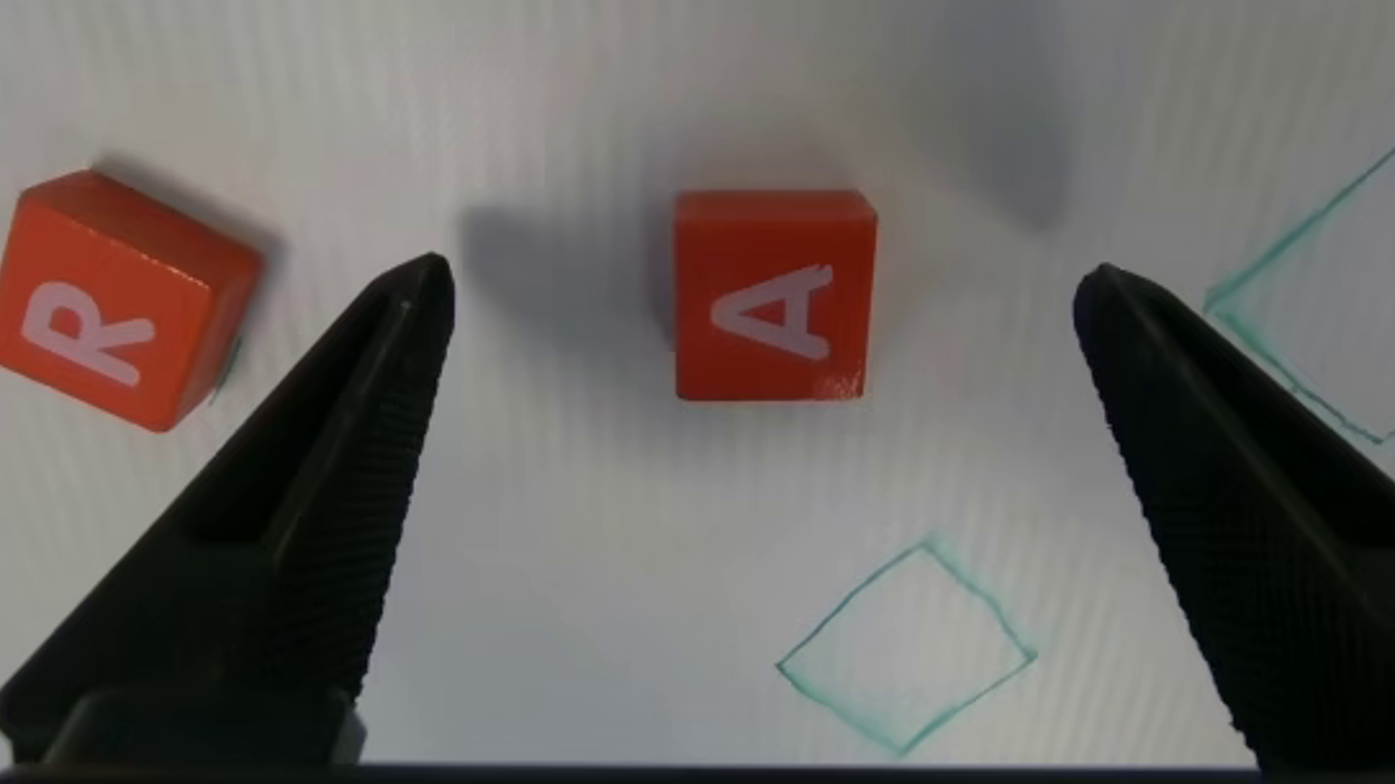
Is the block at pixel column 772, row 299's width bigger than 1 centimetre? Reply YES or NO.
YES
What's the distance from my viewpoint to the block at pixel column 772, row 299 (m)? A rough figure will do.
0.12 metres
